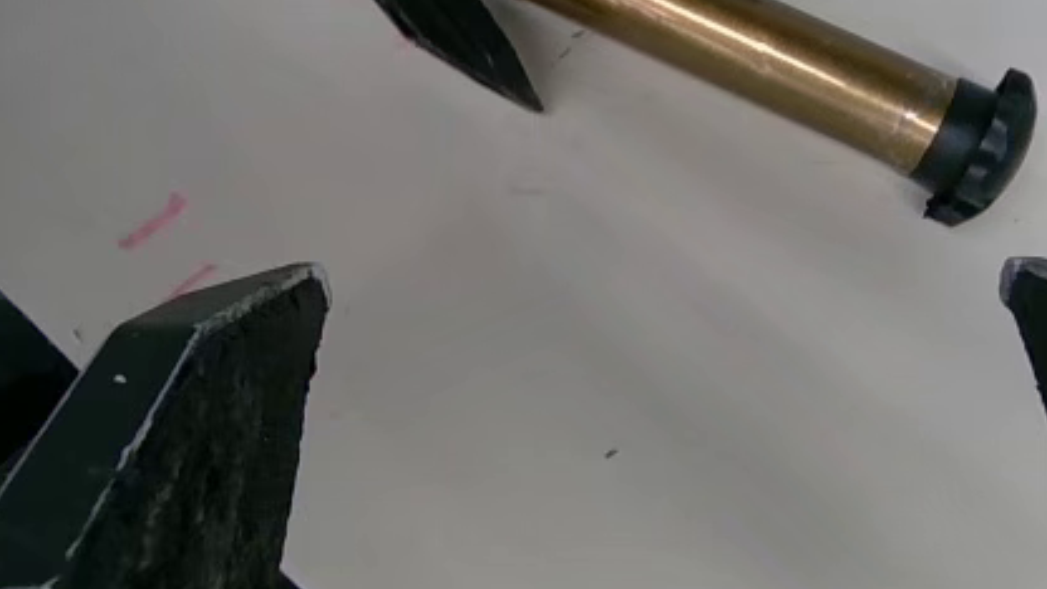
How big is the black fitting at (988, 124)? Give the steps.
True size ≈ 4.5 cm
Edge pixels: (941, 220), (1015, 71)
Apparent size = √((1015 − 941)² + (220 − 71)²) = 166 px
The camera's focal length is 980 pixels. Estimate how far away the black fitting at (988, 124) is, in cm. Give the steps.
Distance from the camera = focal length × true size / apparent size = 980 × 4.5 / 166 = 26.6 cm
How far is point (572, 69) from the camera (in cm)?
29.4
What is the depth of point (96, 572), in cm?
5.8
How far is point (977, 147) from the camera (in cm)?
25.5
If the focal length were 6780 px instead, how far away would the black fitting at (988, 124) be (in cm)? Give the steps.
Distance from the camera = focal length × true size / apparent size = 6780 × 4.5 / 166 = 183.8 cm
